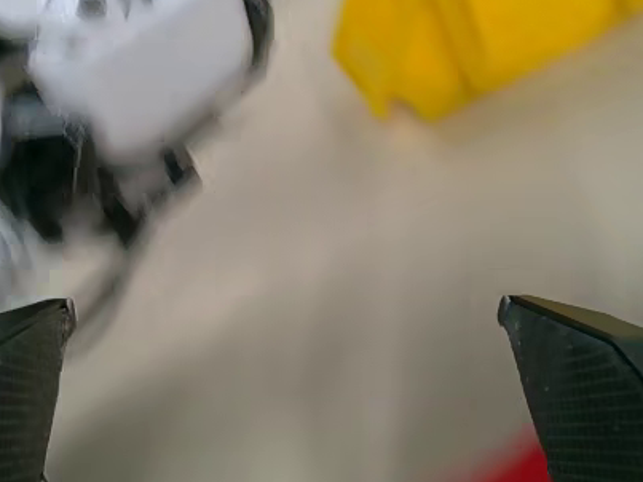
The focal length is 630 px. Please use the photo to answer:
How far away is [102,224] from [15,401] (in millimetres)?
132

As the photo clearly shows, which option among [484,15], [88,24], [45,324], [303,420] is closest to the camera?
[45,324]

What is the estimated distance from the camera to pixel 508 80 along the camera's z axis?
0.362 metres

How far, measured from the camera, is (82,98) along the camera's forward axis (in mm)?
139

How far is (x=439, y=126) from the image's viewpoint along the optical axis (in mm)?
364

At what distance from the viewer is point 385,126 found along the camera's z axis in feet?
1.281

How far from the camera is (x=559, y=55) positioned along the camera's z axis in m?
0.361

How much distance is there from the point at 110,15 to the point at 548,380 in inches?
4.59

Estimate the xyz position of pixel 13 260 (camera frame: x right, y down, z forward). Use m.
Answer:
(-0.133, 0.009, 0.260)

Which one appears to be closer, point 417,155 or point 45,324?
point 45,324

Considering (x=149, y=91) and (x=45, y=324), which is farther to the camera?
(x=149, y=91)

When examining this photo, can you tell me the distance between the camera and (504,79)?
0.361m

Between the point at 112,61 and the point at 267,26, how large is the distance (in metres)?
0.042

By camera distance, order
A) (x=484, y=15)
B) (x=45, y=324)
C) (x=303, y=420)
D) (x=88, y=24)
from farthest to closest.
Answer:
(x=484, y=15) → (x=303, y=420) → (x=88, y=24) → (x=45, y=324)

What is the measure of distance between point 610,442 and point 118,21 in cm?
12.5

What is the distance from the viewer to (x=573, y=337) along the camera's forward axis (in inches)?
3.32

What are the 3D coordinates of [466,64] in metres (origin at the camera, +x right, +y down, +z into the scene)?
(0.077, -0.094, 0.351)

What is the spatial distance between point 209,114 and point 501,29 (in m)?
0.239

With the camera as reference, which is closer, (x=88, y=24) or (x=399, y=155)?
(x=88, y=24)

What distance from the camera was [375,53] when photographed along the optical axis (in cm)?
36.2

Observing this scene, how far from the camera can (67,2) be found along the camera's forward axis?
13.9 centimetres

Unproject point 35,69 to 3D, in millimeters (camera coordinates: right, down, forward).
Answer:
(-66, -40, 140)

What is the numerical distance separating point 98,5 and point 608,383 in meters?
0.127
